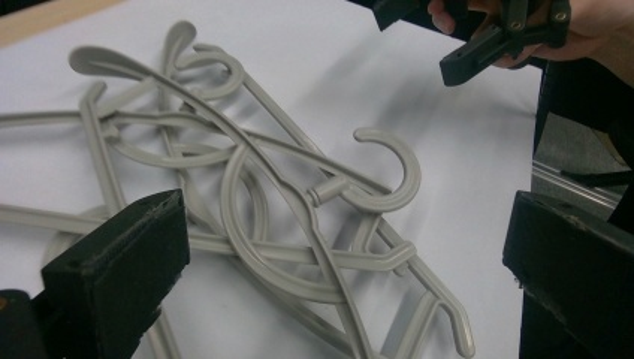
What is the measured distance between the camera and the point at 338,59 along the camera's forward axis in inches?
15.36

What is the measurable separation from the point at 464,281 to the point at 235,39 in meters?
0.352

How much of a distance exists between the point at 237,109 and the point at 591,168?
154.2 centimetres

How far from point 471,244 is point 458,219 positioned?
2.3cm

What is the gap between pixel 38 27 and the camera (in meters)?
0.375

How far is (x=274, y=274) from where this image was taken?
0.183m

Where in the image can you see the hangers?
[247, 186]

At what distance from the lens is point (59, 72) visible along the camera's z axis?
0.307 meters

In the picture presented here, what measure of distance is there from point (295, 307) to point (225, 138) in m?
0.158

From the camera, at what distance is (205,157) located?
23.5cm

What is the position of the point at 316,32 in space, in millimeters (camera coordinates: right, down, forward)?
(-1, -193, 423)

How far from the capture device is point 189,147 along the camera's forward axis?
0.264 meters

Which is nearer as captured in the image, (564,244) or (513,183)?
(564,244)

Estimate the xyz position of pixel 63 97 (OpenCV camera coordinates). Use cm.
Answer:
(-22.5, -7.3, 28.6)

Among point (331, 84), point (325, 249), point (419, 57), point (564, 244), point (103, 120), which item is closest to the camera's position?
point (564, 244)

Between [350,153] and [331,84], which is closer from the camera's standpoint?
[350,153]

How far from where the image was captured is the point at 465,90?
38.1 centimetres

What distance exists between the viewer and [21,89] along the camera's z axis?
11.25 inches
